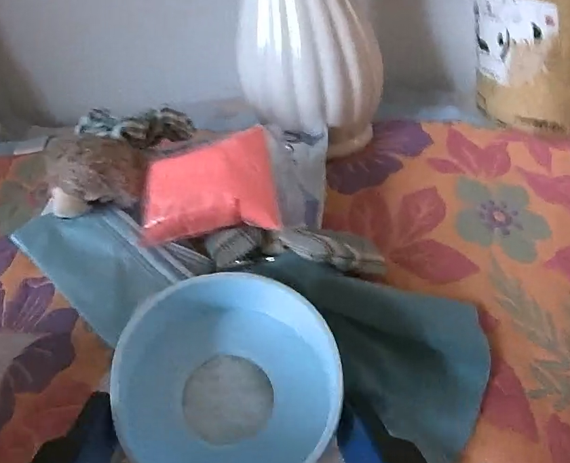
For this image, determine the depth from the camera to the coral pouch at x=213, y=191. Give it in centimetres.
16.6 cm

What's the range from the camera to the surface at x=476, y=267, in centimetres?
18.7 cm

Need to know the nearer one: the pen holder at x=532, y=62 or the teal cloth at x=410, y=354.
the teal cloth

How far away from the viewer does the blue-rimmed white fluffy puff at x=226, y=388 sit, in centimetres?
11.9 cm

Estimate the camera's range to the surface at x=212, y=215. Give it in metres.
0.167 m

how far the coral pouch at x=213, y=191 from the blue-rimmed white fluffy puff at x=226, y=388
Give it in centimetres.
8.0 cm

